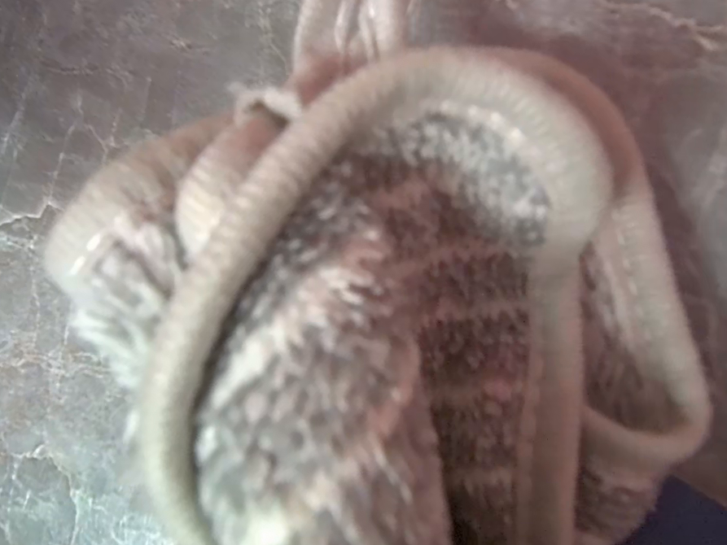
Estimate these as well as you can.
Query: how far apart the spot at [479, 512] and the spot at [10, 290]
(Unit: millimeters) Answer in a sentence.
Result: The distance from the spot at [479, 512] to the spot at [10, 290] is 138 millimeters.
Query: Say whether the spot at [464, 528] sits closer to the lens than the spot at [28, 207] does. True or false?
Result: True
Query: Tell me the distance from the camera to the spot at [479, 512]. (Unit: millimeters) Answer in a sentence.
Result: The estimated depth of the spot at [479, 512] from the camera is 71 millimeters.
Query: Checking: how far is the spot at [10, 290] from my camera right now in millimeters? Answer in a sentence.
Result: The distance between the lens and the spot at [10, 290] is 150 millimeters.
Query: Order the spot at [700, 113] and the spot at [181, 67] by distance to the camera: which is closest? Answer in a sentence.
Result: The spot at [700, 113] and the spot at [181, 67] differ in depth, and the closer of them is the spot at [700, 113].
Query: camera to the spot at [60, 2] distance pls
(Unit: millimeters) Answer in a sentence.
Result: The camera sees the spot at [60, 2] at a depth of 155 millimeters.
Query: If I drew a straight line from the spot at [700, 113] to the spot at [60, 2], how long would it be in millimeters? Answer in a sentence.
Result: As the crow flies, the spot at [700, 113] to the spot at [60, 2] is 167 millimeters.
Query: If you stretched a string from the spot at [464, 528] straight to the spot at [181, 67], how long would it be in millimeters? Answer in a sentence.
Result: The distance separating the spot at [464, 528] and the spot at [181, 67] is roughly 122 millimeters.
